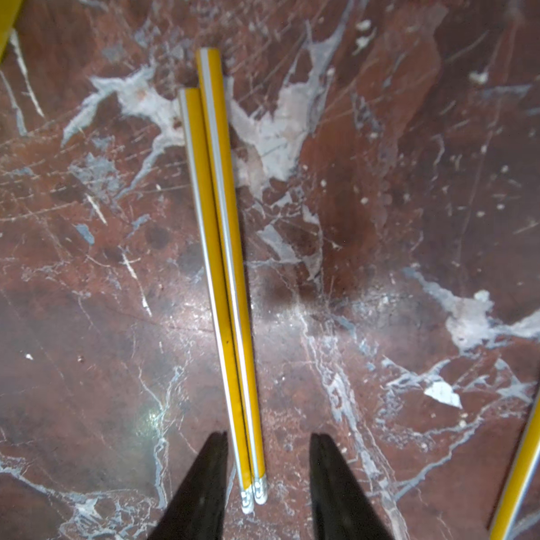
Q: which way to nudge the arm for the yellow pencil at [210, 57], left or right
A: left
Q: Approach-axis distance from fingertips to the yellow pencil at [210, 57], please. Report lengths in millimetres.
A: 44
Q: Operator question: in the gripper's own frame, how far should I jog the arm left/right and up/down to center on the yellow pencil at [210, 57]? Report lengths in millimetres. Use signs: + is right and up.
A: -18, 101
